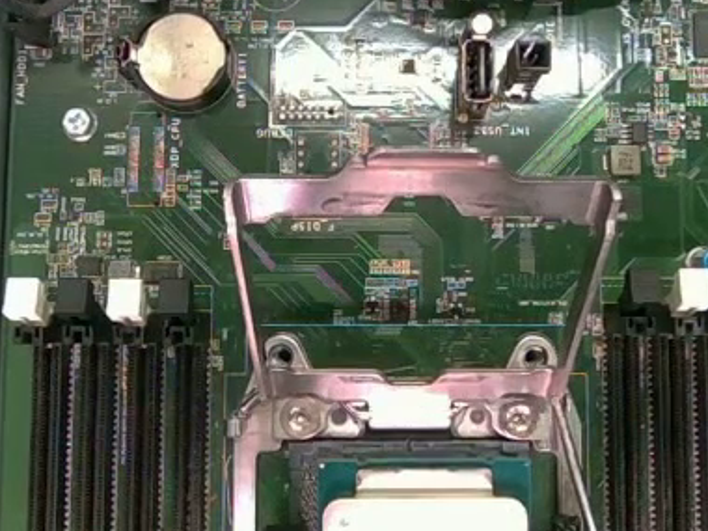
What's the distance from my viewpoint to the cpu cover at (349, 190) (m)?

0.164

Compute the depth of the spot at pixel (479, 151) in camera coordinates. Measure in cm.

16.9

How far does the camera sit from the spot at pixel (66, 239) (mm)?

168

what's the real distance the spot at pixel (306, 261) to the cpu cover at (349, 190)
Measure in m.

0.018

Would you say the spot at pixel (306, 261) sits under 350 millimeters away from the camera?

Yes

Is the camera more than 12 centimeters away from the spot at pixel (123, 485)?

Yes

